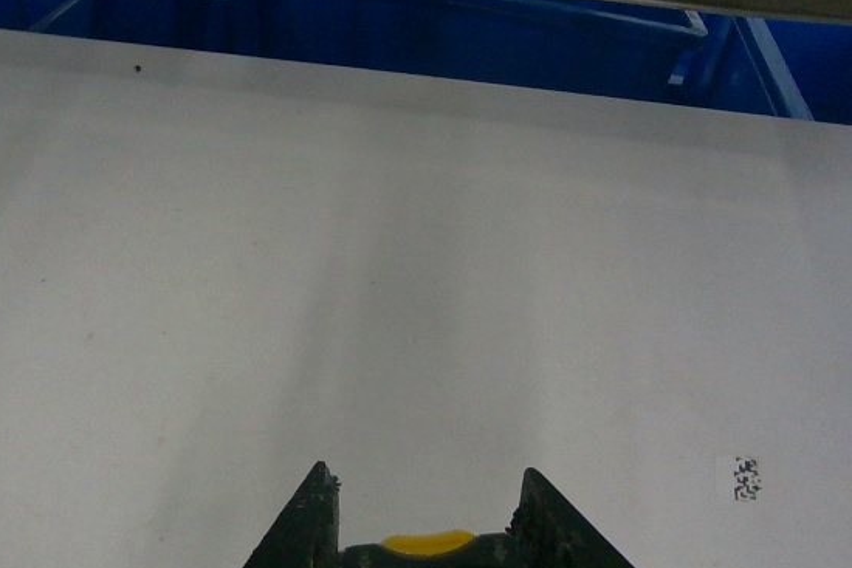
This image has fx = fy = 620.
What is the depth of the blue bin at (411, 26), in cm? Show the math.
True span ~ 46.6 cm
Opposite edges: (233, 6), (681, 57)
Span in the image = sqrt((681 - 233)**2 + (57 - 6)**2) = 451 px
Distance = focal length * true span / span in the image = 620 * 46.6 / 451 = 64.1 cm
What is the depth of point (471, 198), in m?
0.33
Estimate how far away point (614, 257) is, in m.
0.31
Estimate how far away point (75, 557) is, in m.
0.23
